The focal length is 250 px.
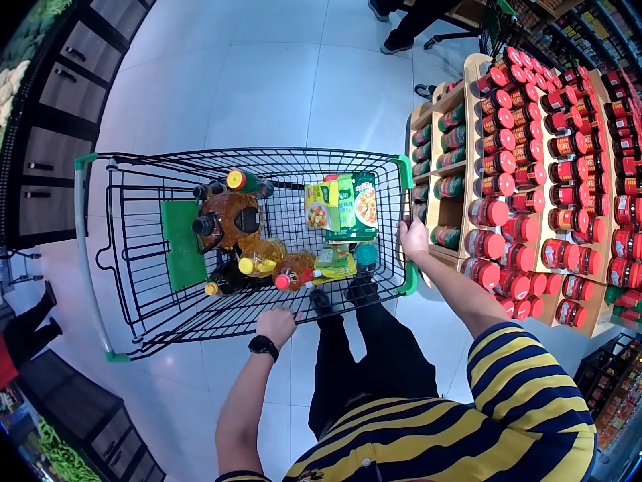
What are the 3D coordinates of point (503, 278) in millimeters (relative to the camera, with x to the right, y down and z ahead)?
(539, 115, 581)

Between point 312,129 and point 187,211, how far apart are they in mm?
832

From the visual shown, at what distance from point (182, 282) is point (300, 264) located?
0.360 m

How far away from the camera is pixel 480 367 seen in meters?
0.216

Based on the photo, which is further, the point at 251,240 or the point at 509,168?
the point at 251,240

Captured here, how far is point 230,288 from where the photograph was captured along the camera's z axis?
71.1 cm

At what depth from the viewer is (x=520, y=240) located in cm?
55.6

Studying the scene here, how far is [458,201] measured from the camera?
84.4 cm

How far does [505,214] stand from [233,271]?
81.9 cm

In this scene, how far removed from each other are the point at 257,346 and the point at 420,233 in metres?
0.446

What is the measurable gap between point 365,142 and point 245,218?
2.673 feet

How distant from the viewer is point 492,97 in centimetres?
52.0

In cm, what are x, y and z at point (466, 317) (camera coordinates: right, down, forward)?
(24.3, 13.0, 35.0)

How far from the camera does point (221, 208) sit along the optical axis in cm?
63.2

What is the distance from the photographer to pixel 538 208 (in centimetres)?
48.5

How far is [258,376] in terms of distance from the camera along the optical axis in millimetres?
414

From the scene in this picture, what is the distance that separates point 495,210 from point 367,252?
1.372 ft

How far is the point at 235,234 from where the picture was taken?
676mm

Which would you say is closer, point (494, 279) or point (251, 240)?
point (494, 279)

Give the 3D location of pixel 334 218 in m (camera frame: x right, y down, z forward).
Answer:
(0.041, -0.067, 0.736)
